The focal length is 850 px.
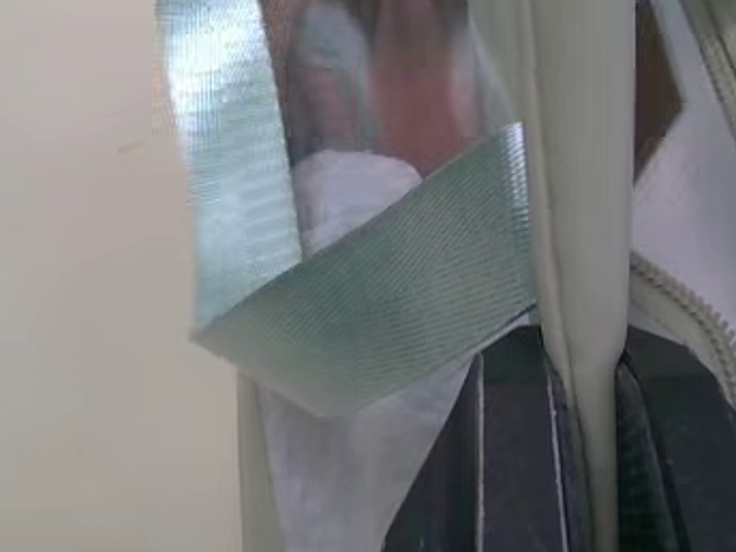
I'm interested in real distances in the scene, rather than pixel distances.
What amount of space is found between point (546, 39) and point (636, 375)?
0.036 metres

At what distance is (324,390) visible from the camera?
122 millimetres

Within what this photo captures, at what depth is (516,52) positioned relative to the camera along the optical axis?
88 mm

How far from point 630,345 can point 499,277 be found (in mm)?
17

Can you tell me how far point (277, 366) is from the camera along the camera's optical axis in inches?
4.89

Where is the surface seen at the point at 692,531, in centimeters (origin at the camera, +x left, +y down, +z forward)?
(-2.4, 1.9, 5.9)

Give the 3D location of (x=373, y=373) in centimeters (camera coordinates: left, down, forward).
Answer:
(-0.1, 1.3, 11.4)

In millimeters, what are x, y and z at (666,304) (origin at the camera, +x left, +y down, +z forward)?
(-34, 3, 94)

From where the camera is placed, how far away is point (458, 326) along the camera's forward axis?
9.5 cm

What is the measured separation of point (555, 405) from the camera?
71 mm

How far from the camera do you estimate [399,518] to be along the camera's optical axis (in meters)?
0.065

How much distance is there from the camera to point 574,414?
7.6cm

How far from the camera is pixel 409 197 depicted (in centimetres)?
10.0

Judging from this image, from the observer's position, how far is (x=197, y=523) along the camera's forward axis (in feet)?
0.630
